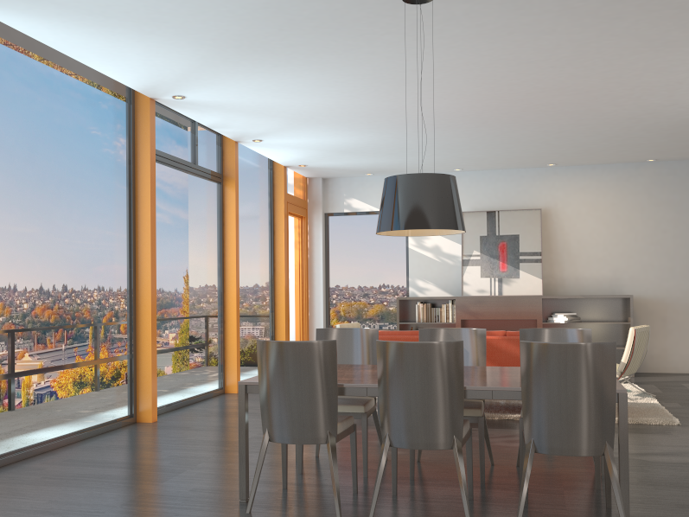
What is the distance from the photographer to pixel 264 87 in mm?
7159

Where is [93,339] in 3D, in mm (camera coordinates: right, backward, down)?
(-2217, -6701, 714)

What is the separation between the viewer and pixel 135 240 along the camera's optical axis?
291 inches

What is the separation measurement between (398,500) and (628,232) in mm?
8390

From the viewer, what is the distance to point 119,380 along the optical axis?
7.11 metres

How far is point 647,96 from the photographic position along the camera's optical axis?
7.73 meters

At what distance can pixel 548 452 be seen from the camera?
3.95 m

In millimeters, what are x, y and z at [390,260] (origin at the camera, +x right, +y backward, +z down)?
(748, -12587, 37)

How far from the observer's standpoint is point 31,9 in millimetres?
5128

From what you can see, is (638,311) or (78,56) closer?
(78,56)

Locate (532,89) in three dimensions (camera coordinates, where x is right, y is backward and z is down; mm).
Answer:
(1781, -7391, -1604)

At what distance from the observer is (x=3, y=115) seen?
18.4 feet

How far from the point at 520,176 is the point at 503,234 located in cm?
97

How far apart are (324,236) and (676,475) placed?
27.2 ft

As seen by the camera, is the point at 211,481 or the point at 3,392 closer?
the point at 211,481

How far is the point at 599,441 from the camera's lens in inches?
154

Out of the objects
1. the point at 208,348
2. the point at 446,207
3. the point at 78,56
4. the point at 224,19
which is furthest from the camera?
the point at 208,348

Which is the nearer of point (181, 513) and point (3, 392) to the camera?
point (181, 513)

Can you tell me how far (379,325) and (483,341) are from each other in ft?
23.7

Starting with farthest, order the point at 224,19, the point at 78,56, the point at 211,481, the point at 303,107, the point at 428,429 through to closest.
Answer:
the point at 303,107 → the point at 78,56 → the point at 224,19 → the point at 211,481 → the point at 428,429

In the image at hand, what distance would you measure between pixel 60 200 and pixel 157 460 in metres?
2.30

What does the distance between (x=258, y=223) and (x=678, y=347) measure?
6.44 metres

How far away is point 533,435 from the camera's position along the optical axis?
3.99 meters
